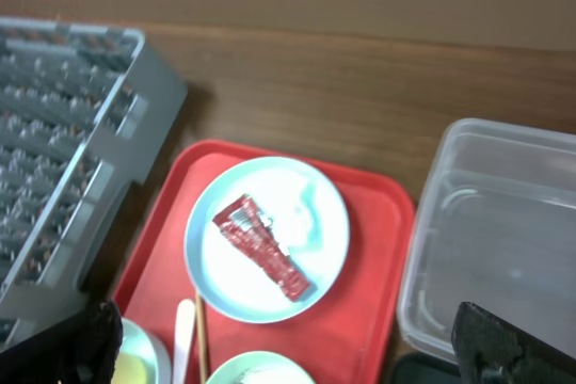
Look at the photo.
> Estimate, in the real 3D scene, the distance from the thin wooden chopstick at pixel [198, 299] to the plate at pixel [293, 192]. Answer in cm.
15.8
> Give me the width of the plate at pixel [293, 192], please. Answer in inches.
7.2
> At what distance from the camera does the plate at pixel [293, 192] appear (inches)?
15.7
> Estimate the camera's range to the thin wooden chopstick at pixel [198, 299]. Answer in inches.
15.0
